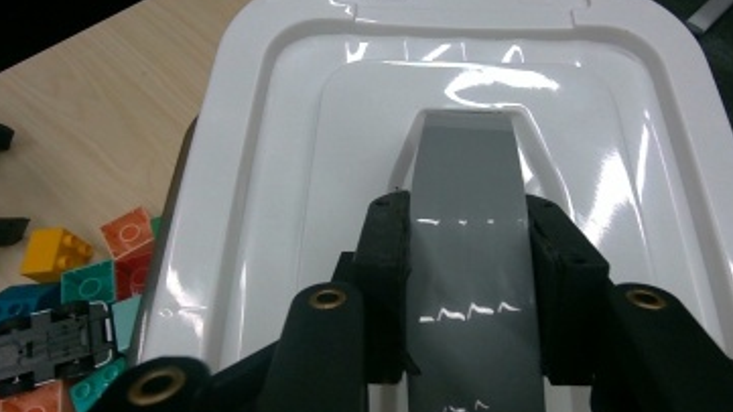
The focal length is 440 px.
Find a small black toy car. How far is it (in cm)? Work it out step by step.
Pixel: (47, 337)
Edges: (42, 311), (58, 378)
Size in pixels = √((58 − 42)² + (378 − 311)²) = 69 px
True size ≈ 4.0 cm
Distance = focal length × true size ÷ size in pixels = 440 × 4.0 ÷ 69 = 25.5 cm
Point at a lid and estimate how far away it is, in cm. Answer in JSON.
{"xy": [297, 108], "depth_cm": 15.7}
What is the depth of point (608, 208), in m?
0.139
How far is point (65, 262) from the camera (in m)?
0.291
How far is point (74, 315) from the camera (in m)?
0.264
